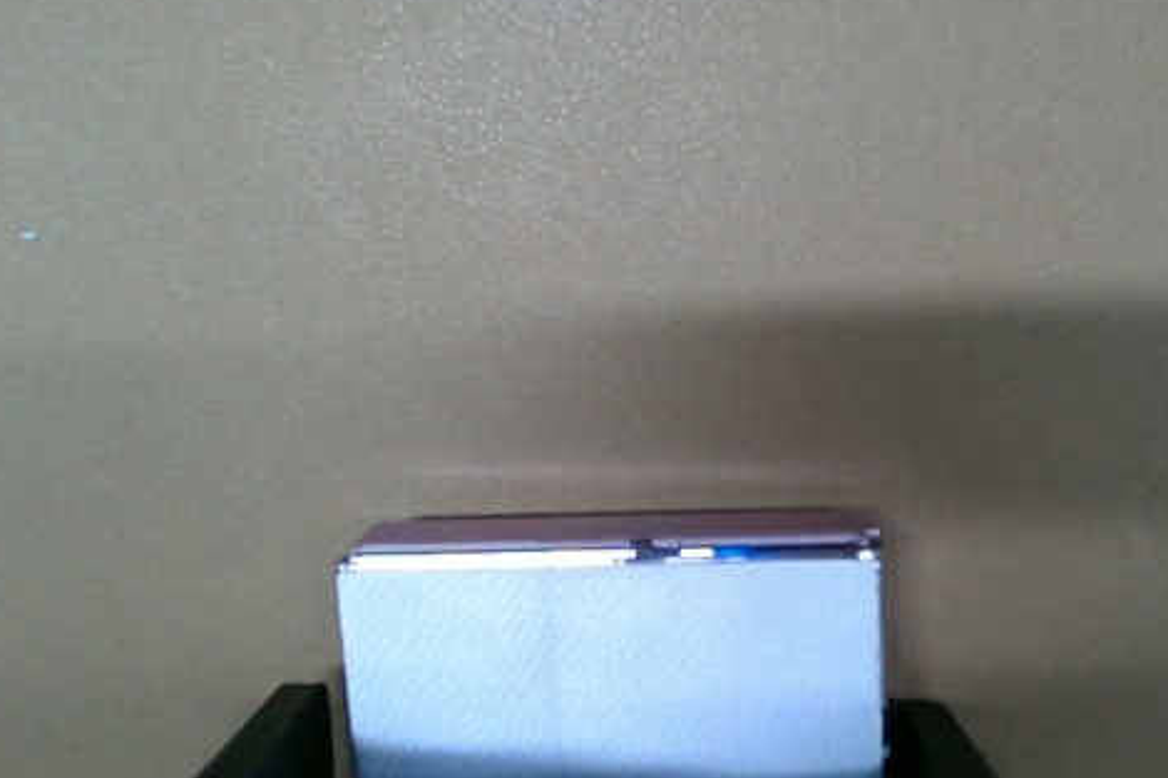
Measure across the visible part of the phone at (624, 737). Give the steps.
Actual size ~ 7.4 cm
Opposite edges: (351, 742), (883, 734)
Size in the image = sqrt((883 - 351)**2 + (742 - 734)**2) = 532 px
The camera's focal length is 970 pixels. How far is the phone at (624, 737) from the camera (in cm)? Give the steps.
Depth = focal length * actual size / size in the image = 970 * 7.4 / 532 = 13.5 cm
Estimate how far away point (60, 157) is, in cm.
14.7
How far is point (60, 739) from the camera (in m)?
0.158
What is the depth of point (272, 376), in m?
0.146
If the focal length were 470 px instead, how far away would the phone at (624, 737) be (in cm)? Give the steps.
Depth = focal length * actual size / size in the image = 470 * 7.4 / 532 = 6.5 cm
